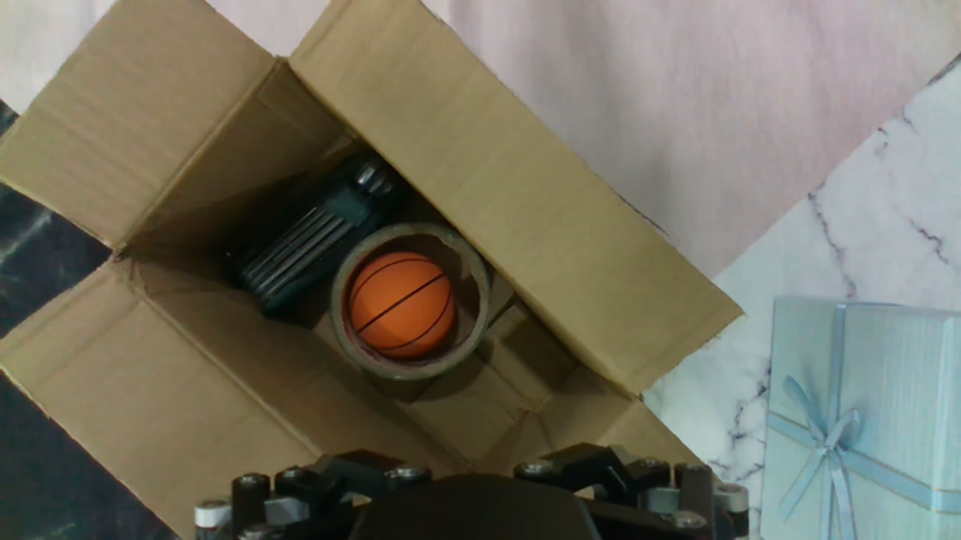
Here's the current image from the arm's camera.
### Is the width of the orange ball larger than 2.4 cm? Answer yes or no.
yes

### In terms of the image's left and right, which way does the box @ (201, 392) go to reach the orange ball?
right

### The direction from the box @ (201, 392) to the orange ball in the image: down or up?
up

